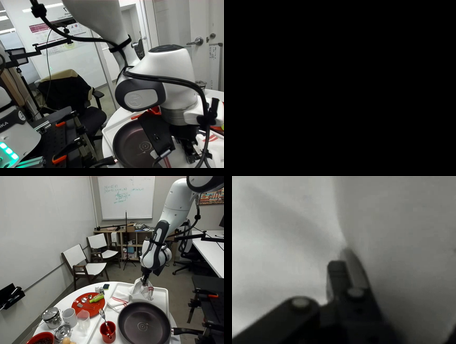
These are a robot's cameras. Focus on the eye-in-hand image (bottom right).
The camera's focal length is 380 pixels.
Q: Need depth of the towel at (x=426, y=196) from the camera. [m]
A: 0.142 m.
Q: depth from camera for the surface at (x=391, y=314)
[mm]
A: 131 mm.
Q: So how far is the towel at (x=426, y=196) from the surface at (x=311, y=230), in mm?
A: 50 mm.
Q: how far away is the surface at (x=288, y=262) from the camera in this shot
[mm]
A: 171 mm.
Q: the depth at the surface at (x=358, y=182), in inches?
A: 6.0 in.
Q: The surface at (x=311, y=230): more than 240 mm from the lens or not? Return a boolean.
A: False
